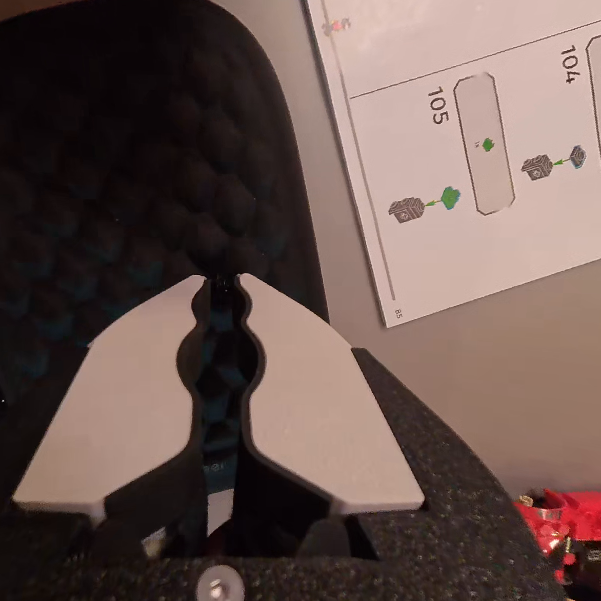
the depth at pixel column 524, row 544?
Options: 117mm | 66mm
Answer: 66mm
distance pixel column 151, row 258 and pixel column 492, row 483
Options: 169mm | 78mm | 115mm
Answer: 115mm
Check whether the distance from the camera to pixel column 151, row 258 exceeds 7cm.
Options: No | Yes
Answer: Yes
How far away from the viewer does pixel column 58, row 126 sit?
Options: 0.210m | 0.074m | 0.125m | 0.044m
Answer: 0.125m
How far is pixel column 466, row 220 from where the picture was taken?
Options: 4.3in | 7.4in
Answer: 7.4in
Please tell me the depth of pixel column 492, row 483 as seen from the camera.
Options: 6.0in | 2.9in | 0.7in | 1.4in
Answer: 2.9in
